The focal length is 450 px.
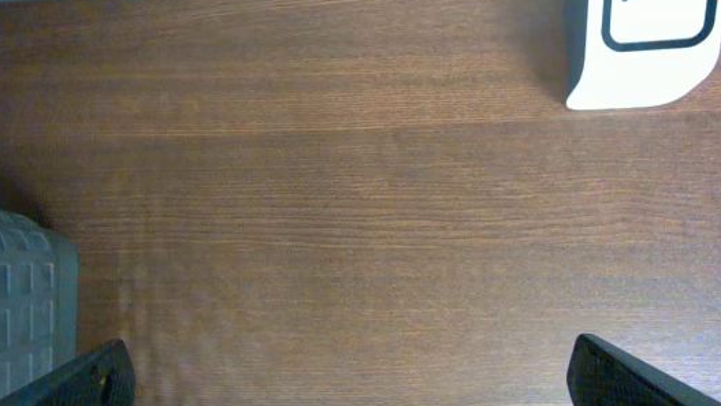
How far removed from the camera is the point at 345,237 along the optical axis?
389 mm

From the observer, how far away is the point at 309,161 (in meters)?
0.399

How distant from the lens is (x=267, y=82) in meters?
0.411

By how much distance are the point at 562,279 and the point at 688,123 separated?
168mm

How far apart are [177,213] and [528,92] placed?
33.2 centimetres

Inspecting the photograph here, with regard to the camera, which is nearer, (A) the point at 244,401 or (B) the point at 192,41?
(A) the point at 244,401

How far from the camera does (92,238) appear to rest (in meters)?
0.411

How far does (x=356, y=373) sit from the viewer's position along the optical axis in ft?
1.234

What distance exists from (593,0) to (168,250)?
399mm

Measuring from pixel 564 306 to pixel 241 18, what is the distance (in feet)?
1.270

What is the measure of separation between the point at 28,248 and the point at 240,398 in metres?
0.211

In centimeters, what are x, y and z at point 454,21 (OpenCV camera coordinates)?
(8.4, -16.3, 39.9)

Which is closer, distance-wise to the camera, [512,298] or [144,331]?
[512,298]

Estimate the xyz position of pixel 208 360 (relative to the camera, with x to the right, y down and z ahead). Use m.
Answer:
(-0.135, 0.139, 0.389)

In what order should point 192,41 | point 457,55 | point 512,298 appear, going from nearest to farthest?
point 512,298, point 457,55, point 192,41

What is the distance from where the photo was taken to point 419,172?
1.275 ft

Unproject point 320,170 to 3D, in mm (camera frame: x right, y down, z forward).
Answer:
(-36, -29, 397)

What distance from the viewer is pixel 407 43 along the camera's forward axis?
0.401m

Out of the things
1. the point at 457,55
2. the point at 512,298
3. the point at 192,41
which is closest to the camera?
the point at 512,298

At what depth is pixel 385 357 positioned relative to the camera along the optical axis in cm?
37.5

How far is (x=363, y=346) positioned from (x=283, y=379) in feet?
0.246

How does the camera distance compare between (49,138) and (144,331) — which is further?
(49,138)

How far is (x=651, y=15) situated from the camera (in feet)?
1.034
